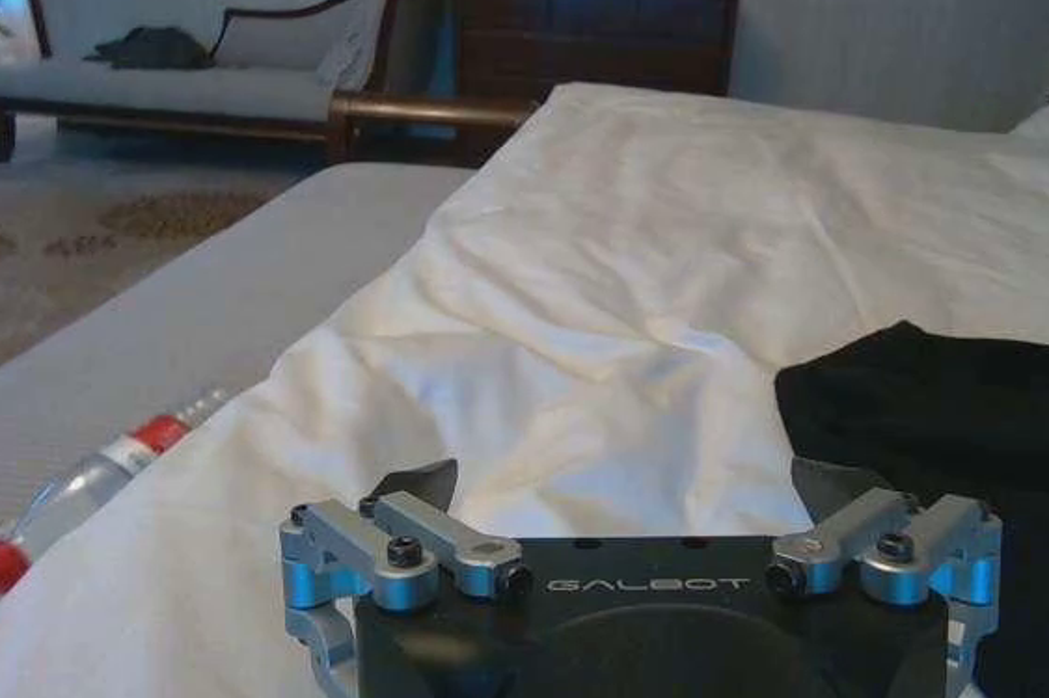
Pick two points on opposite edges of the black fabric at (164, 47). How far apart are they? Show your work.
Physical size ≈ 46.3 cm
Edges: (95, 47), (204, 47)
Apparent size = 204 - 95 = 109 px
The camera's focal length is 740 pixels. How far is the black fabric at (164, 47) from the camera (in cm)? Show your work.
Distance from the camera = focal length · physical size / apparent size = 740 · 46.3 / 109 = 314.3 cm
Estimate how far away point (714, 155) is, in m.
1.050
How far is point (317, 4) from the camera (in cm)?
334.0
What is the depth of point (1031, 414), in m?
0.457
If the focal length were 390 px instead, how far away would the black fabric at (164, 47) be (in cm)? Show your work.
Distance from the camera = focal length · physical size / apparent size = 390 · 46.3 / 109 = 165.7 cm
